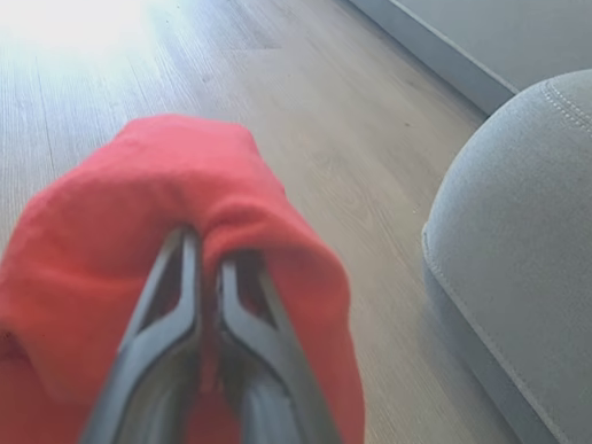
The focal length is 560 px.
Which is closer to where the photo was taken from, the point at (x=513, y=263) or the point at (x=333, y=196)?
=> Pretty sure it's the point at (x=513, y=263).
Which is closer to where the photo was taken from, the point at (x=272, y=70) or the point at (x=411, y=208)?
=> Pretty sure it's the point at (x=411, y=208).
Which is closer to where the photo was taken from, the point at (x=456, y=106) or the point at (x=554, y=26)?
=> Pretty sure it's the point at (x=554, y=26).
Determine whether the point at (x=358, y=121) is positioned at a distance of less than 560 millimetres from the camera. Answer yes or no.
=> No.
